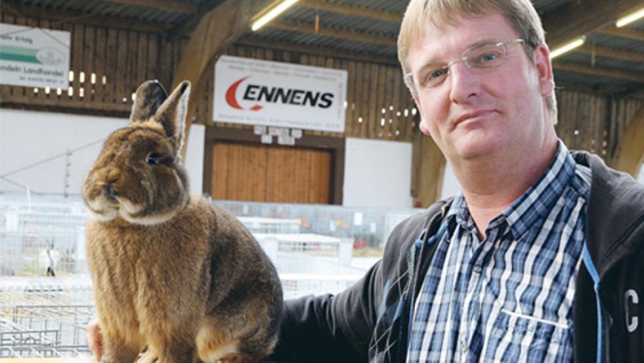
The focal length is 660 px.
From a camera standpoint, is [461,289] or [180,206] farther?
[461,289]

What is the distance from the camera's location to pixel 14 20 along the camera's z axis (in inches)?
353

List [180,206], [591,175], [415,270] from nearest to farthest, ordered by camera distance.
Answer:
[180,206], [591,175], [415,270]

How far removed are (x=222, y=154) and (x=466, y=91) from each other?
9827mm

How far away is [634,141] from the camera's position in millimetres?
11836

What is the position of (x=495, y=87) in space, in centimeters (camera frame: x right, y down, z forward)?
(27, -15, 102)

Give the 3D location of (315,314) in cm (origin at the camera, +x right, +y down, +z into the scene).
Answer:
(-1, 28, 141)

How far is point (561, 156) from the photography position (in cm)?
111

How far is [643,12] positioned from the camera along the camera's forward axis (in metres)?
6.89

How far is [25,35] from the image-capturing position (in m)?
8.94

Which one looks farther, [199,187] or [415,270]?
[199,187]

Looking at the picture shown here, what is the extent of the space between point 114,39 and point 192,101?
2392 mm

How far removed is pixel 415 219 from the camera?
140 centimetres

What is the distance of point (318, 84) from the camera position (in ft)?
35.6

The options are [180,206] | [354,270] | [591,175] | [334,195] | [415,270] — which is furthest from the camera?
[334,195]

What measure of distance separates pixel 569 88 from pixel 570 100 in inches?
9.2

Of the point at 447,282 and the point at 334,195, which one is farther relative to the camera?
the point at 334,195

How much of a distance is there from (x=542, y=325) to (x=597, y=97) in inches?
533

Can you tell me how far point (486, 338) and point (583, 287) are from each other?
187 mm

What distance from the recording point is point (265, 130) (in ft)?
34.9

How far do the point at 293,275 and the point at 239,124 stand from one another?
891 centimetres

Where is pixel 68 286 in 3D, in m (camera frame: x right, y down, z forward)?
(-0.54, 0.22, 1.40)

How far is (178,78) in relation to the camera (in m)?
9.36
